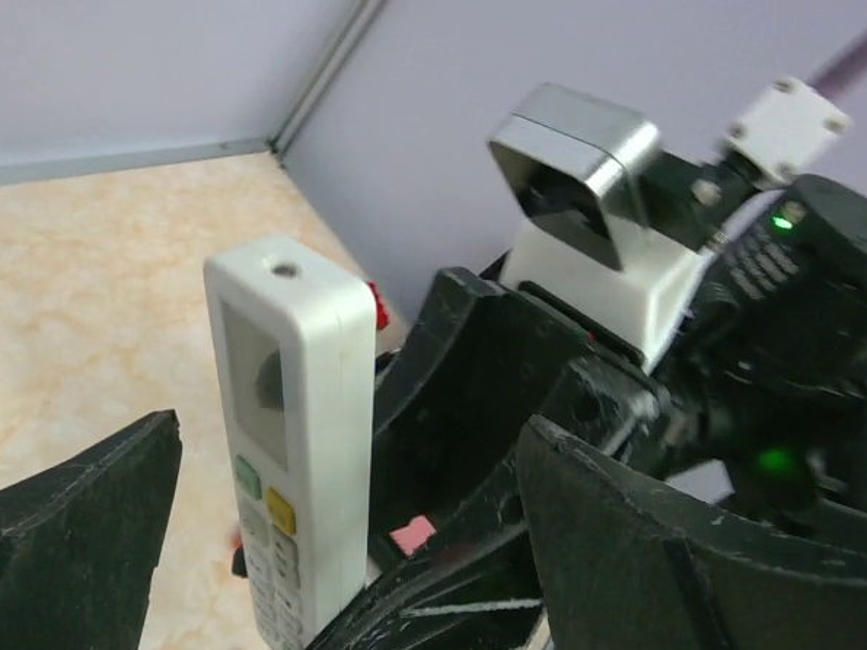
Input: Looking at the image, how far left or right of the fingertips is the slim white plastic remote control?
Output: Left 1.1 centimetres.
